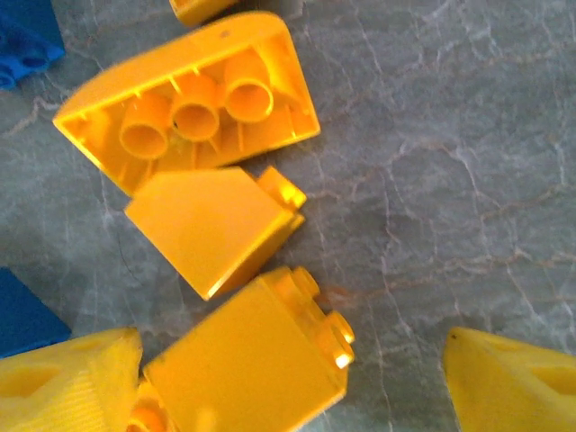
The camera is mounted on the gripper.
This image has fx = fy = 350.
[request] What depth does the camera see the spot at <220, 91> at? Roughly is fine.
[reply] I'd say 9 cm.
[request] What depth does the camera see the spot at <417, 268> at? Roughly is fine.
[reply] I'd say 10 cm.
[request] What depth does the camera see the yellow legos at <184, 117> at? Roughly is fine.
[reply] I'd say 10 cm.
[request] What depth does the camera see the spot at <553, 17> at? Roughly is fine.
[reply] I'd say 10 cm.
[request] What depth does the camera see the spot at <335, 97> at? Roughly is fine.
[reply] I'd say 11 cm.
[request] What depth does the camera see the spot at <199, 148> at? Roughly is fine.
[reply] I'd say 10 cm.
